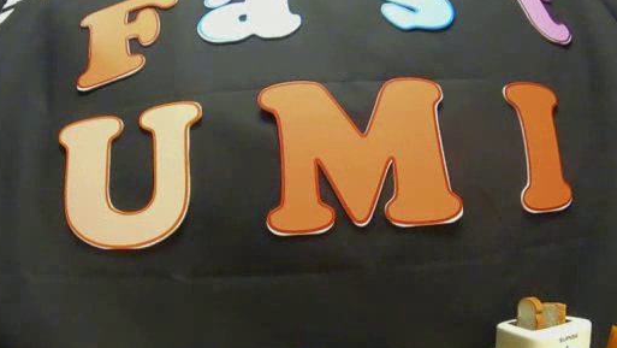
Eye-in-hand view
For this image, determine the depth of the spot at pixel (497, 116).
Answer:
75.4 centimetres
For the log: distance between the spot at pixel (220, 242) and the spot at pixel (280, 81)?
Answer:
35.5 centimetres
Between the spot at pixel (217, 62) and the spot at pixel (313, 242), which is at greater depth?
Answer:
the spot at pixel (217, 62)
What depth would a depth sensor at the camera report for the spot at pixel (280, 81)?
Answer:
71.0 centimetres
Could you check if the spot at pixel (220, 242) is closer to the camera than 30 centimetres?
Answer:
no
Can you measure the spot at pixel (39, 296) to the spot at pixel (217, 62)?
Answer:
62.2 centimetres
